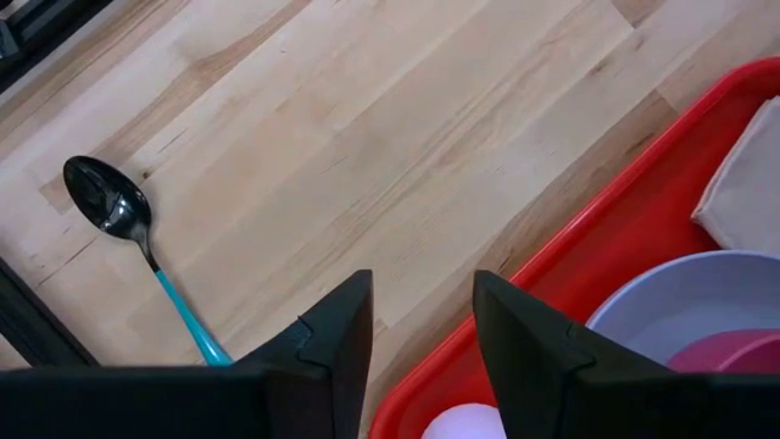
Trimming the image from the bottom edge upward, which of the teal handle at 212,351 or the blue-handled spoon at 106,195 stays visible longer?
the blue-handled spoon

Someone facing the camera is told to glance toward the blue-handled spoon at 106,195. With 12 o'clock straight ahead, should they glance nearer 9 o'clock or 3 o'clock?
3 o'clock

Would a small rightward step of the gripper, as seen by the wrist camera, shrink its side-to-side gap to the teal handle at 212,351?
no

